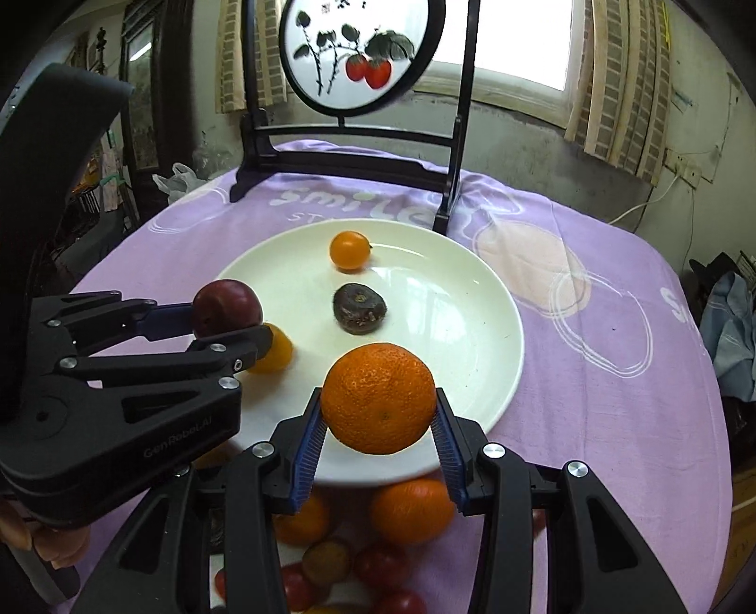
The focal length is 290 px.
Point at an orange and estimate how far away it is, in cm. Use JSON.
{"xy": [379, 391], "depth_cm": 9.5}
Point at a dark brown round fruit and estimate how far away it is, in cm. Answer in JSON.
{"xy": [358, 305], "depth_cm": 22.0}
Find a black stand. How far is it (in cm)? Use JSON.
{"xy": [263, 160], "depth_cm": 42.9}
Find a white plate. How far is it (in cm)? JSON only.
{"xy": [452, 312], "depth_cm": 24.5}
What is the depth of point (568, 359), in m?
0.219
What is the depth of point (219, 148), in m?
1.122
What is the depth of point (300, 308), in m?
0.247
